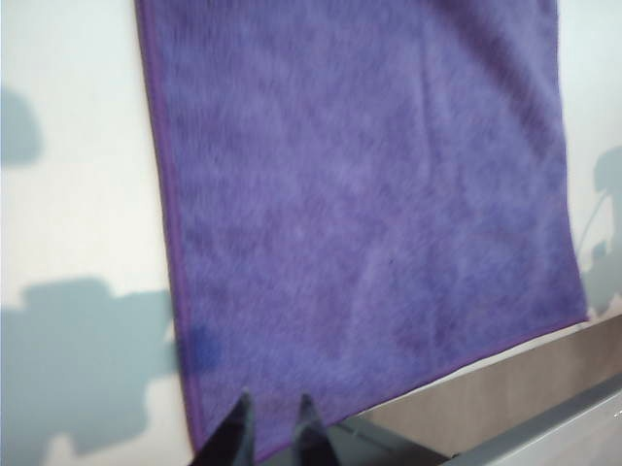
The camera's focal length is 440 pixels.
The distance from the camera to the spot at column 431, row 84 is 9.7 in.
Measured from the camera, the spot at column 364, row 238 is 9.0 in away.
In camera coordinates, the spot at column 133, row 411 has a depth of 6.6 in.
